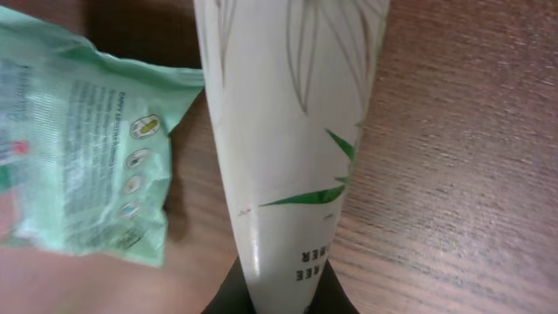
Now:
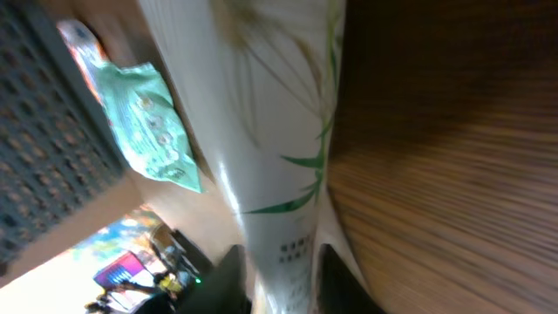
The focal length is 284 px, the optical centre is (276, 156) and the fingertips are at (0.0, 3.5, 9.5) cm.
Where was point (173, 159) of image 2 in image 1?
[128, 217]
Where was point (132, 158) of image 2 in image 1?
[54, 223]
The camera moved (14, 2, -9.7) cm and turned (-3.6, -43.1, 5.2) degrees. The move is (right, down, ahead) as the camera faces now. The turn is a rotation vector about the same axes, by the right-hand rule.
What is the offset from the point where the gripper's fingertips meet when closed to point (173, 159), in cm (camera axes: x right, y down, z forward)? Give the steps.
In image 1: (128, 217)
Lens distortion: small
Without the rotation = (128, 217) rotated by (3.6, 43.1, -5.2) degrees = (360, 196)
Parallax in x = 360 - 173 = 187 px
Pixels from centre = 360 - 276 = 84 px
Depth = (focal length * move right - pixels from centre * move ahead) / parallax = (284 * 14 - 84 * (-9.7)) / 187 = (3976 - (-814.8)) / 187 = 4790.8 / 187 = 25.6 cm
Right of the camera = (x - centre x) * depth / focal length = (173 - 276) * 25.6 / 284 = -9.3 cm
Down from the camera = (y - centre y) * depth / focal length = (159 - 156) * 25.6 / 284 = 0.3 cm
Offset = (right, down, depth) - fingertips = (-9.3, 0.3, 25.6) - (0.0, 3.5, 9.5) = (-9.3, -3.2, 16.1) cm
Between the fingers? no
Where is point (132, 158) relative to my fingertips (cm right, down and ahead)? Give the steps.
In image 1: (54, 223)
Lens distortion: small
Without the rotation = (54, 223) rotated by (3.6, 43.1, -5.2) degrees = (306, 199)
Parallax in x = 306 - 132 = 174 px
Pixels from centre = 306 - 276 = 30 px
Depth = (focal length * move right - pixels from centre * move ahead) / parallax = (284 * 14 - 30 * (-9.7)) / 174 = (3976 - (-291)) / 174 = 4267 / 174 = 24.5 cm
Right of the camera = (x - centre x) * depth / focal length = (132 - 276) * 24.5 / 284 = -12.4 cm
Down from the camera = (y - centre y) * depth / focal length = (158 - 156) * 24.5 / 284 = 0.2 cm
Offset = (right, down, depth) - fingertips = (-12.4, 0.2, 24.5) - (0.0, 3.5, 9.5) = (-12.4, -3.3, 15.0) cm
Between the fingers? no
